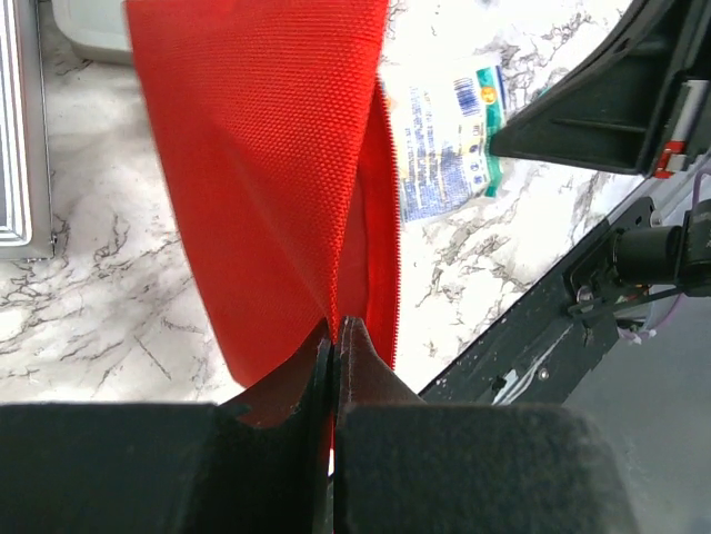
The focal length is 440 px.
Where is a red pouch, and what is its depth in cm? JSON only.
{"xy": [264, 102], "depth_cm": 12.5}
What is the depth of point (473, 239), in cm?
38.2
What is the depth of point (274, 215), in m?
0.130
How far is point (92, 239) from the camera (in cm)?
23.2
